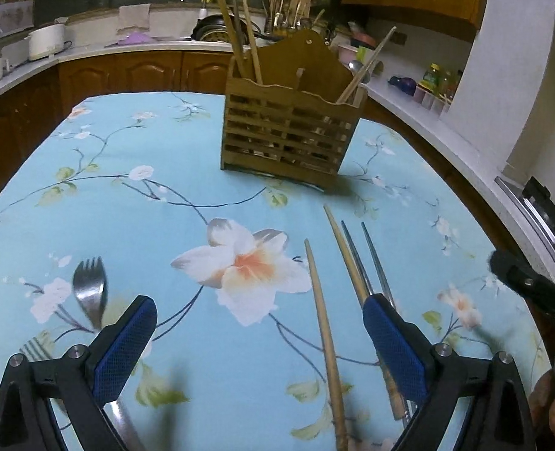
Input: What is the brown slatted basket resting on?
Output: The table with the blue floral covering
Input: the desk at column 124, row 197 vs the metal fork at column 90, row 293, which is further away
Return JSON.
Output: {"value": "desk"}
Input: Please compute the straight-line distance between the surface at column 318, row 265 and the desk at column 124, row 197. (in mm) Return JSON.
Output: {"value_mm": 232}
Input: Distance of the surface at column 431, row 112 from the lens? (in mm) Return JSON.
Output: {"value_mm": 864}
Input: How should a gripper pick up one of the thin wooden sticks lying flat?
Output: Pinch gently across its middle
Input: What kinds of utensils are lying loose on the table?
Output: Forks and chopsticks
